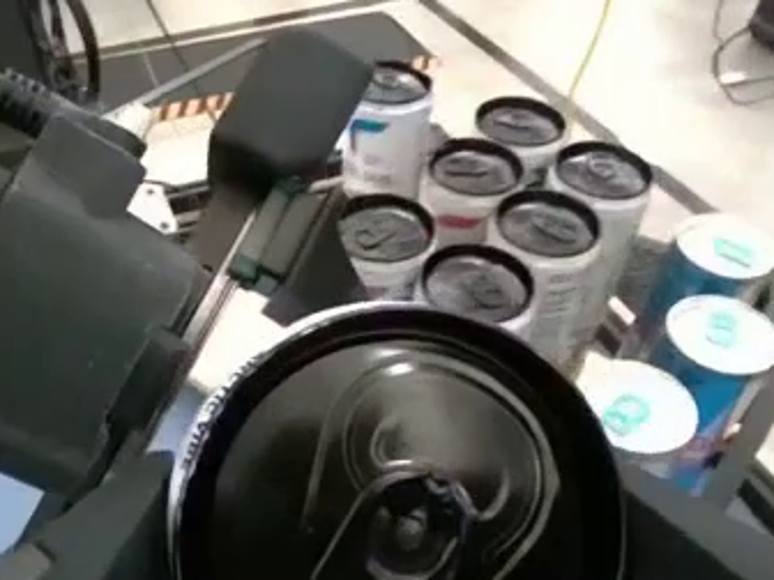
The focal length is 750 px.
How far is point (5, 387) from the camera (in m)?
0.151
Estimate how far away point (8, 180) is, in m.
0.158
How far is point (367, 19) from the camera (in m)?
2.870
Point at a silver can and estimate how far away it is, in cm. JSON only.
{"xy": [521, 120], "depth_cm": 43.5}
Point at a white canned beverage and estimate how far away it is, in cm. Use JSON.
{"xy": [475, 286], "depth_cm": 34.8}
